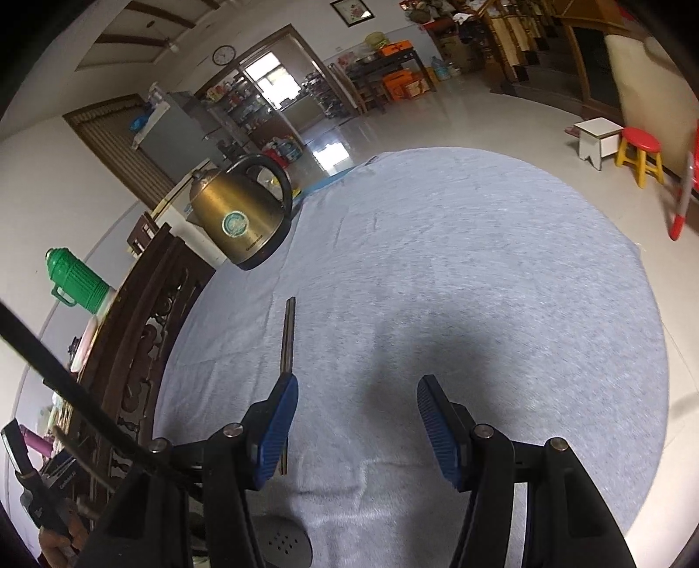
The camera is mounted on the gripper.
Input: Can you tell me whether the point at x=564, y=295 or the chopstick at x=288, y=341 is closer to the camera?
Output: point at x=564, y=295
Input: Could you figure out which of the point at x=264, y=132 and the point at x=176, y=328 is farther away?
Output: point at x=264, y=132
Input: Given the point at x=266, y=112 and the point at x=362, y=232, return the one farther from the camera.
Output: point at x=266, y=112
Input: Which sits further from the lens, the point at x=278, y=112 or the point at x=289, y=452?
Output: point at x=278, y=112
Input: I'd like to know the distance between the chopstick at x=288, y=341 and the point at x=362, y=232. (Unit: centimeters)
Output: 19.1
